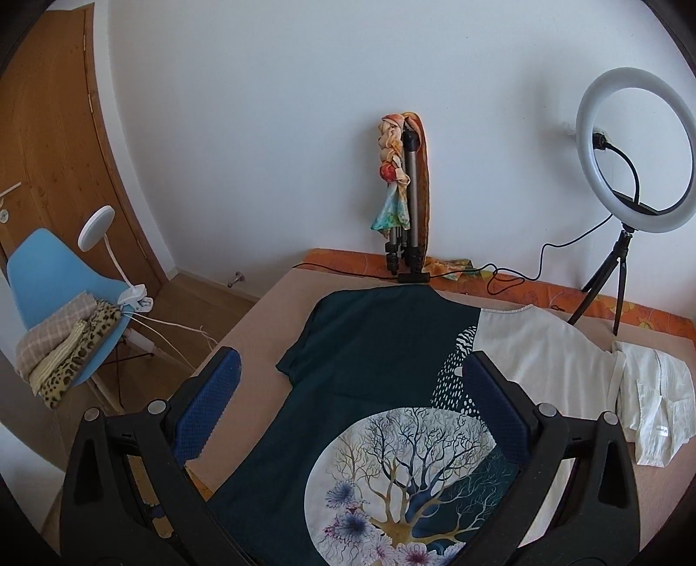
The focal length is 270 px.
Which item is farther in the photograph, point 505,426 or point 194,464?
point 194,464

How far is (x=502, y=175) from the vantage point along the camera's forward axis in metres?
0.440

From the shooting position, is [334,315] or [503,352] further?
[334,315]

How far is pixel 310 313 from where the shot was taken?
542 mm

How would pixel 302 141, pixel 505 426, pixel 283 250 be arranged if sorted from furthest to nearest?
pixel 283 250 > pixel 302 141 > pixel 505 426

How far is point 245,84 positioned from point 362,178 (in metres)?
0.419

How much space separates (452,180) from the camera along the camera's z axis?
497 mm

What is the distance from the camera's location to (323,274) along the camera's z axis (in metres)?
0.641

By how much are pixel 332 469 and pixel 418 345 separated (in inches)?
9.31

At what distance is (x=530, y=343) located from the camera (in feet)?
1.223

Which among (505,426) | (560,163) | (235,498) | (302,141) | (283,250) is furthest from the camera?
(283,250)

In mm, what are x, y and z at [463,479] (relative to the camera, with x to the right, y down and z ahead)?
(147, 247, 243)

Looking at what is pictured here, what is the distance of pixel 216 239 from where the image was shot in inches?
42.84

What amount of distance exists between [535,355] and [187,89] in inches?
45.74

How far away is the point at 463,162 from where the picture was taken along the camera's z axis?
0.465 meters

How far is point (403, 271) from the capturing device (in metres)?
0.603

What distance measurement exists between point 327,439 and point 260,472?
0.360 ft

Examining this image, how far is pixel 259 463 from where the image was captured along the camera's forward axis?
304 mm

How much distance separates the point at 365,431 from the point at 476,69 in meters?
0.629

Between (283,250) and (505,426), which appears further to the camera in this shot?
(283,250)

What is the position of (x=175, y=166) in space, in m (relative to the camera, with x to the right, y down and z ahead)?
(-0.711, -0.478, 0.908)

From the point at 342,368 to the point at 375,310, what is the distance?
0.136 m

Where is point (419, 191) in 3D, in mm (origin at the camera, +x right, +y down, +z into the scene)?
(147, -171, 495)
